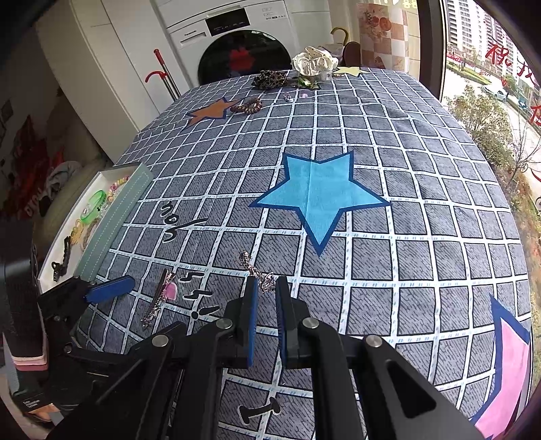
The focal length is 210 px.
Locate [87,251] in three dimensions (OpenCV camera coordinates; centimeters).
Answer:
(-23.5, 2.7, 20.0)

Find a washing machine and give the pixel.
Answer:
(237,41)

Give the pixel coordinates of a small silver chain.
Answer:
(255, 271)

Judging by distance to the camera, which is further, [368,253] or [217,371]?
[368,253]

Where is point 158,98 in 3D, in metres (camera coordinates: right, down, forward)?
(-0.611, -0.765, 0.904)

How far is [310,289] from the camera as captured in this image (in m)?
0.148

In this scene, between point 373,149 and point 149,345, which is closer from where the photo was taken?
point 149,345

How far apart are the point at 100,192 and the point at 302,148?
1.271ft

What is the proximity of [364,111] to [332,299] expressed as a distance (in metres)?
0.295

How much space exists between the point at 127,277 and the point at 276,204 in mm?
175

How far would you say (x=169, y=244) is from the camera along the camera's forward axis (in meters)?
0.208

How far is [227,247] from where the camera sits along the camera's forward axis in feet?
0.616

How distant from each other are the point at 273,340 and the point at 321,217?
0.110 metres

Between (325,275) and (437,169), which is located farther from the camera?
(437,169)

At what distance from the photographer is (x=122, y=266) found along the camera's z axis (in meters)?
0.210

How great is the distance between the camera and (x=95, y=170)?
34.87 inches

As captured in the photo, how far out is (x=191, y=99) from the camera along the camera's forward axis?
1.658ft

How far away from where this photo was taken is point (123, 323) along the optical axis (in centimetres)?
16.8

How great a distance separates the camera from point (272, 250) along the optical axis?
17.6 centimetres
